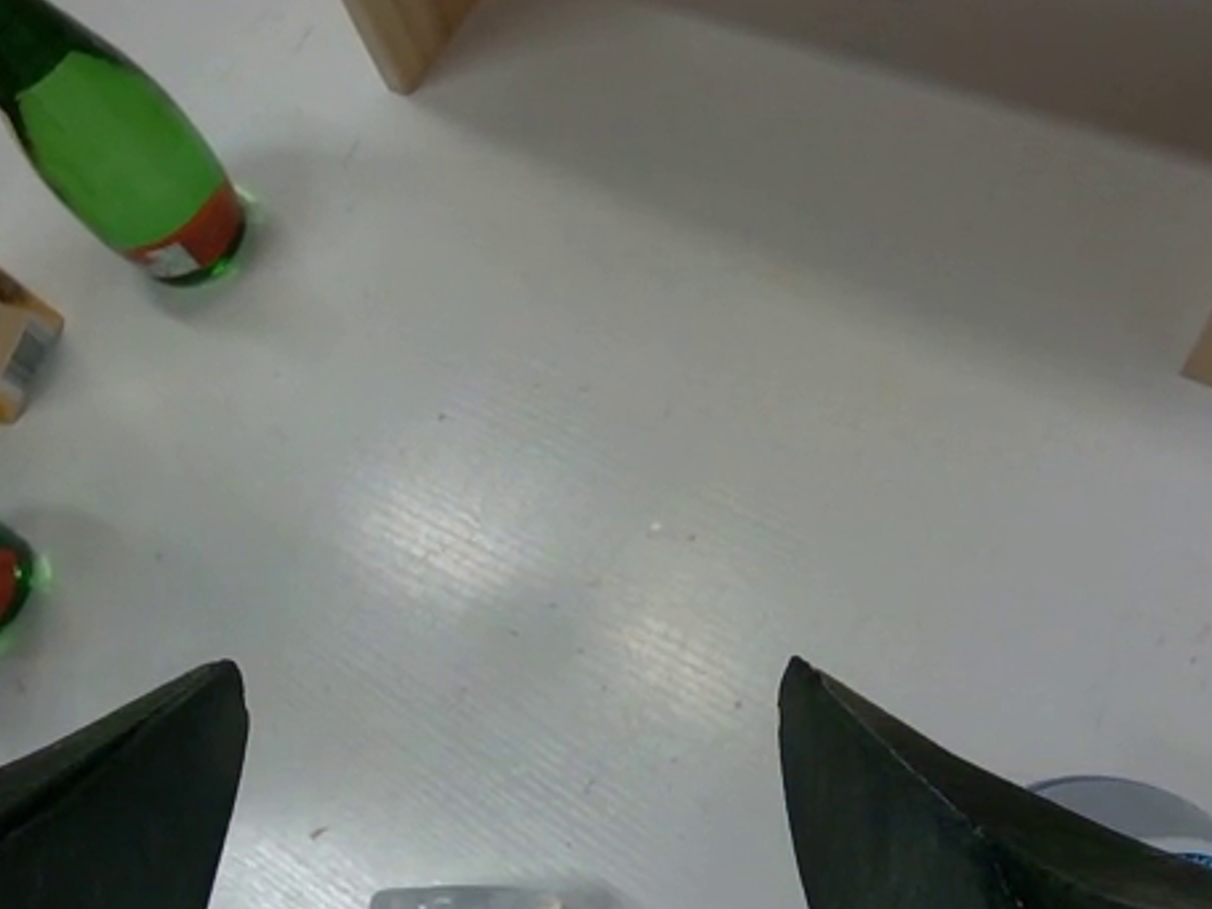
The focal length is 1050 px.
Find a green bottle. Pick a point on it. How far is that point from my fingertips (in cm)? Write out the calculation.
Where the fingertips would meet: at (506, 690), depth ~ 14.9 cm
Green bottle: at (105, 137), depth ~ 43.1 cm
Ahead = object depth - fingertip depth = 43.1 - 14.9 = 28.2 cm
Right of the fingertips ~ -17.6 cm
Down from the fingertips ~ -19.4 cm
Total distance = sqrt(ahead**2 + right**2 + down**2) = sqrt(28.2**2 + (-17.6)**2 + (-19.4)**2) = 38.5 cm
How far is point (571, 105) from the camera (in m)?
0.50
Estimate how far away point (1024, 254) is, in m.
0.42
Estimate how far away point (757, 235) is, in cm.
44.9
